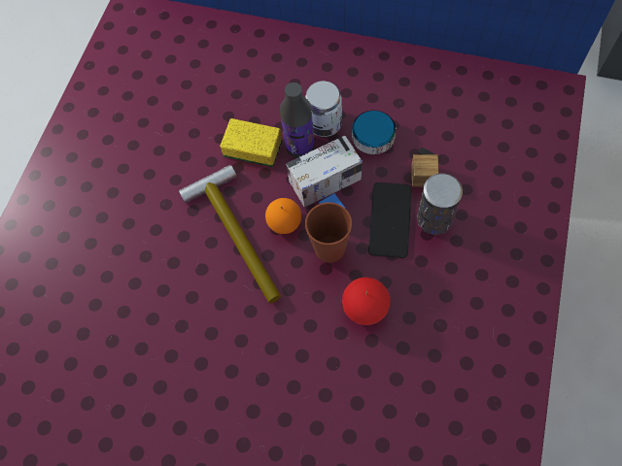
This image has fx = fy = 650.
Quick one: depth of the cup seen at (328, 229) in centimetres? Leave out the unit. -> 119.2
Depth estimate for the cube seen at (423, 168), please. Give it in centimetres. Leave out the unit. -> 121.1
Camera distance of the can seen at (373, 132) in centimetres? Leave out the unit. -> 126.1
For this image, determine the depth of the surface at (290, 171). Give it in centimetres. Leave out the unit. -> 120.2
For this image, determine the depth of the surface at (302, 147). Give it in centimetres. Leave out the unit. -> 124.9
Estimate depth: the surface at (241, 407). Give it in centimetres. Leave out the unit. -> 109.5
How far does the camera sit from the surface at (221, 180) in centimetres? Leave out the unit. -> 125.1
